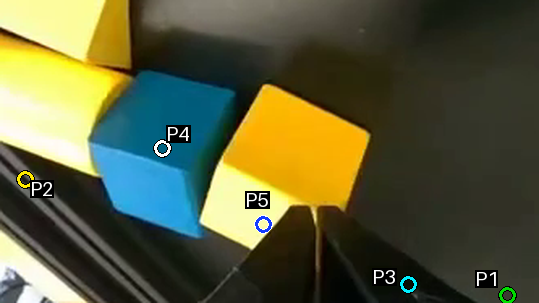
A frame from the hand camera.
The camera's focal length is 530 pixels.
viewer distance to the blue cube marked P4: 0.123m
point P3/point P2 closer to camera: Point P3
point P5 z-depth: 0.120m
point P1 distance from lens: 0.156m
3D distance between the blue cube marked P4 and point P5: 0.029m
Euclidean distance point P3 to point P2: 0.167m
